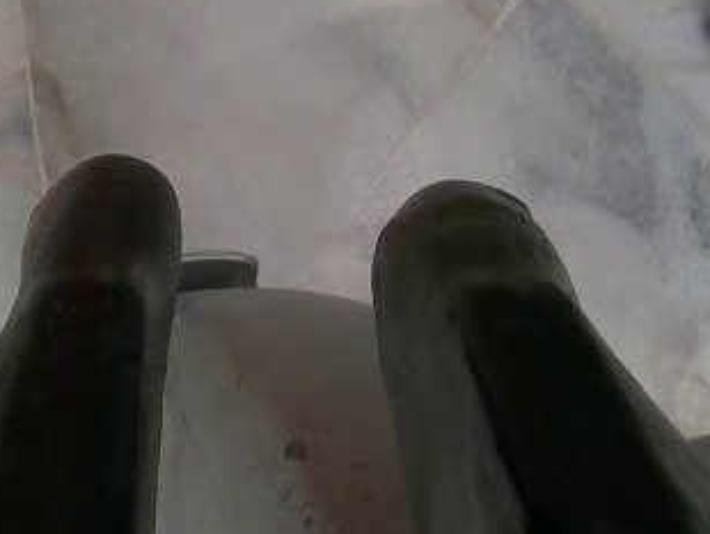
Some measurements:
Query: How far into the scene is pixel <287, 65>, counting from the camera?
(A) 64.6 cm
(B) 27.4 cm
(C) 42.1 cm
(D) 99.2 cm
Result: (A)
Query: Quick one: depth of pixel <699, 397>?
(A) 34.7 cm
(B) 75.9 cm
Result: (B)
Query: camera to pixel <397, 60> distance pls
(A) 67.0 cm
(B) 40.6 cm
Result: (A)
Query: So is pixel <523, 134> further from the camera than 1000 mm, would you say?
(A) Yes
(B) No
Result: (B)
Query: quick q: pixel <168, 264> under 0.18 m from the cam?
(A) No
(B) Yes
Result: (B)
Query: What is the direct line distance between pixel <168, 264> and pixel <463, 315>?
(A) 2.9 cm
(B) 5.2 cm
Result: (A)
